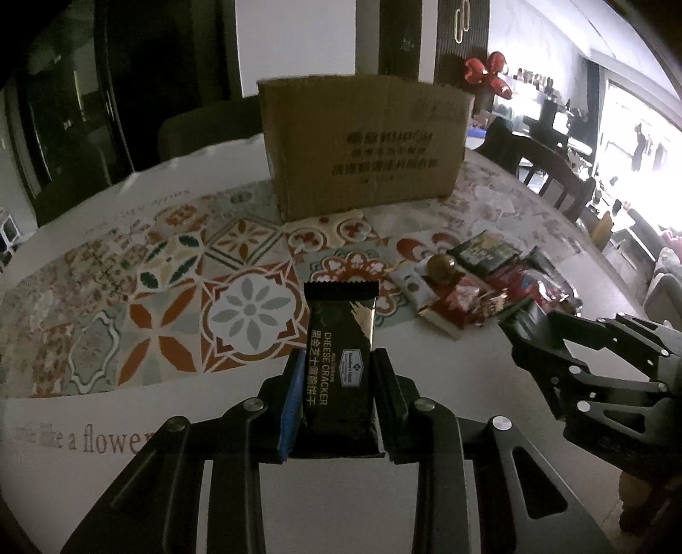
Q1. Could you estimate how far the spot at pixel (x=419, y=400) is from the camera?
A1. About 7.6 cm from the camera.

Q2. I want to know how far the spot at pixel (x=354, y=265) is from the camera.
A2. Around 23.5 cm.

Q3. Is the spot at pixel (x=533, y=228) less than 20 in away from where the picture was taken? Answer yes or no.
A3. Yes.

